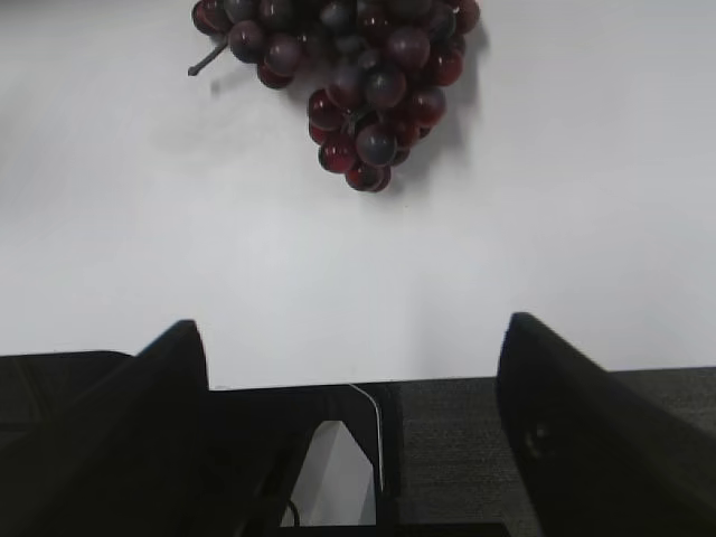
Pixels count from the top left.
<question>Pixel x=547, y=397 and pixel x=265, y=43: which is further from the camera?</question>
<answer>pixel x=265, y=43</answer>
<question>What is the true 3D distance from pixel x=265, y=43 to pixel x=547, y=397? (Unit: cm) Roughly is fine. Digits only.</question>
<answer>20</answer>
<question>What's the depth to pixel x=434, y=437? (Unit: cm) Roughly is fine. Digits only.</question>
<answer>98</answer>
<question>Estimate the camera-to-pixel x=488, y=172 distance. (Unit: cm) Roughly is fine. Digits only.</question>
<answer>27</answer>
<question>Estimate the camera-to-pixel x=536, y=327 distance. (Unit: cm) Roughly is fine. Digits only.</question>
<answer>11</answer>
